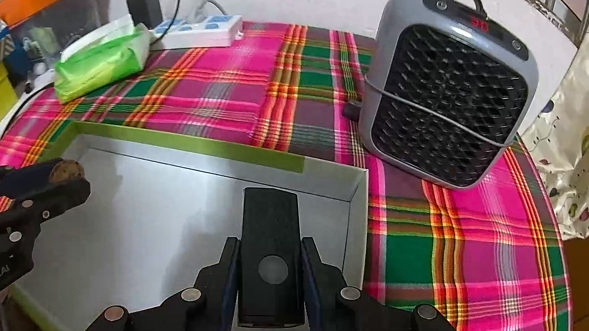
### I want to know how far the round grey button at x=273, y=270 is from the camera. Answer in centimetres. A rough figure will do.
10cm

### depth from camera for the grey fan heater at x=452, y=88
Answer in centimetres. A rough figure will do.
12cm

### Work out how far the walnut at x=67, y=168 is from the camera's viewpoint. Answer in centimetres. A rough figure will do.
13cm

